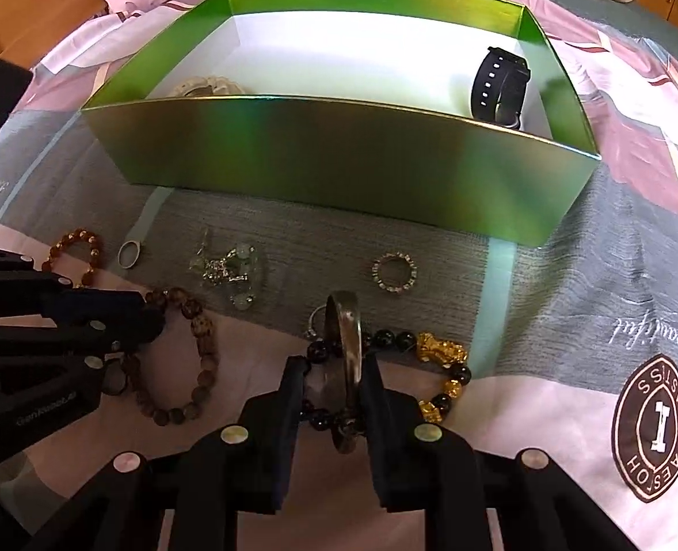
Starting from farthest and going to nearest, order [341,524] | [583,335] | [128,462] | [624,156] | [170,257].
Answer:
[624,156], [170,257], [583,335], [341,524], [128,462]

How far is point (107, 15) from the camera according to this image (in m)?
0.388

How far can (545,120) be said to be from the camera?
17.4 centimetres

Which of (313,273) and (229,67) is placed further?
(229,67)

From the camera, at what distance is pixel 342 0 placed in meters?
0.241

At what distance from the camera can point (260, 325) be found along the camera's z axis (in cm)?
16.5

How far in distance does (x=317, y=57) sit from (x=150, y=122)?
182 mm

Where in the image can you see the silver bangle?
(348, 331)

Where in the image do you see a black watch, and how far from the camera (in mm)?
[499, 80], 166 mm

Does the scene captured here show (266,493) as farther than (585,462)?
No

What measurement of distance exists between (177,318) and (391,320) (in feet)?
0.352

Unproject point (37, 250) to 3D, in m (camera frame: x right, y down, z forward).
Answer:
(-0.226, -0.019, 0.195)

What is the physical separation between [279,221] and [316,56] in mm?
188

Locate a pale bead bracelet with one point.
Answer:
(200, 86)

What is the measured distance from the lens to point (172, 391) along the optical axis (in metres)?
0.150

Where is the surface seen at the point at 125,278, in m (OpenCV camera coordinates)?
(-0.124, 0.002, 0.180)

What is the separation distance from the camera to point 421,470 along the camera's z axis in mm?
69

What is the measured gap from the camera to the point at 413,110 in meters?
0.124

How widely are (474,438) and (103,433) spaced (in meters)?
0.178

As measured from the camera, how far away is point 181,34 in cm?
21.5
